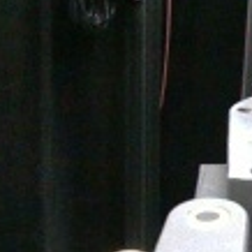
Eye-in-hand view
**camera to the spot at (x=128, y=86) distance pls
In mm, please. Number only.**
1538

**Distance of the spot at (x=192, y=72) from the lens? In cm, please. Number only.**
148.6

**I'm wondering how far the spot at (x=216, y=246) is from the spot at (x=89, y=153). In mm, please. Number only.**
1425

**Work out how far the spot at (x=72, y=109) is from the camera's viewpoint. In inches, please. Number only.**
55.9

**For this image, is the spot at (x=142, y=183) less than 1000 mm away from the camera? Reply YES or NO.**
NO

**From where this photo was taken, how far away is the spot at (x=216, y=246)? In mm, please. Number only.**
62

